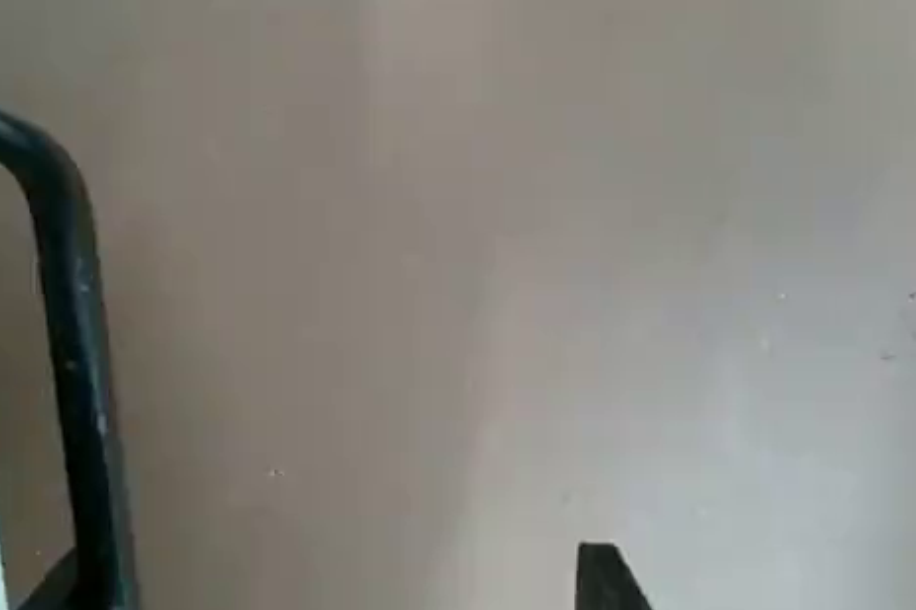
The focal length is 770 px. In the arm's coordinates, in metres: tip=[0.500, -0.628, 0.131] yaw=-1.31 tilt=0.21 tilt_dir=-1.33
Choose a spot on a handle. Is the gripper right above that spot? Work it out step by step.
Handle: at (68, 393)
Spot straight below the gripper: (305, 398)
Error right in the picture ≈ -0.047 m
Error up in the picture ≈ 0.042 m
Picture right, in the arm's axes = (cos(yaw), sin(yaw)) = (cos(-1.31), sin(-1.31)) = (0.258, -0.966)
Picture up, in the arm's axes = (-sin(yaw), cos(yaw)) = (0.966, 0.258)
Move = error right * picture right + error up * picture up = -0.047 * (0.258, -0.966) + 0.042 * (0.966, 0.258) = (0.028, 0.056) m
New position = tip + move = (0.500, -0.628) + (0.028, 0.056) = (0.528, -0.572) m
Length of the move = sqrt(0.028^2 + 0.056^2) = 0.063 m
Lined up (within 0.02 m)? 0.063 >= 0.02, so no
